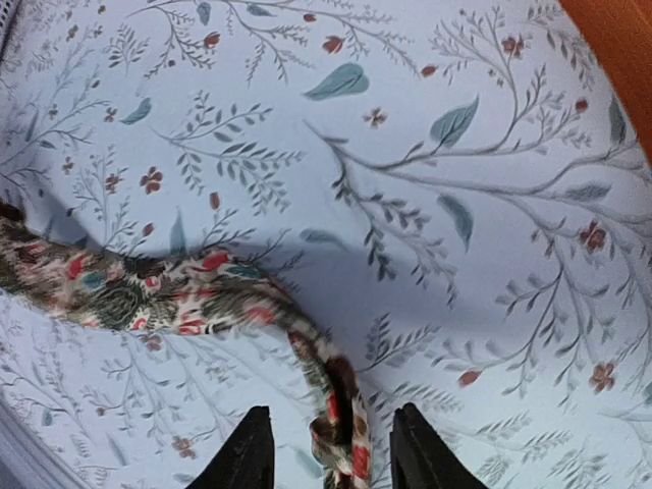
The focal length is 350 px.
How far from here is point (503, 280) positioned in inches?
5.82

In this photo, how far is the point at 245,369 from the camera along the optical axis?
0.17 m

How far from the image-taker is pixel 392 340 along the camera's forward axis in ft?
0.52

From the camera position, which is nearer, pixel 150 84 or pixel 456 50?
pixel 456 50

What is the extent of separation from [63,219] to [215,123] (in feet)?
0.47

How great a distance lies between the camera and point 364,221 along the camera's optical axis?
162mm

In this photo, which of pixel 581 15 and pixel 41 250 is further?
pixel 41 250

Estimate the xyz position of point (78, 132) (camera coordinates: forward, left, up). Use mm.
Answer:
(204, 185, 81)

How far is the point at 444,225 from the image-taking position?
15.4cm

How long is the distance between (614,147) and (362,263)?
149 mm

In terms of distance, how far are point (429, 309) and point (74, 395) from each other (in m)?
0.27

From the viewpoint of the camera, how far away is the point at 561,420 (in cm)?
13.9

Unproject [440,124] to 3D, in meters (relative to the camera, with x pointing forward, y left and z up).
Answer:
(0.154, -0.054, 0.056)

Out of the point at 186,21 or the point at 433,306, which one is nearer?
the point at 433,306

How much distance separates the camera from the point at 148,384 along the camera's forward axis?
0.619ft

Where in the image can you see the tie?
[132,290]

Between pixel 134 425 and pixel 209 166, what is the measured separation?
0.18 metres

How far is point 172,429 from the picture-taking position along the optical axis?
0.18m
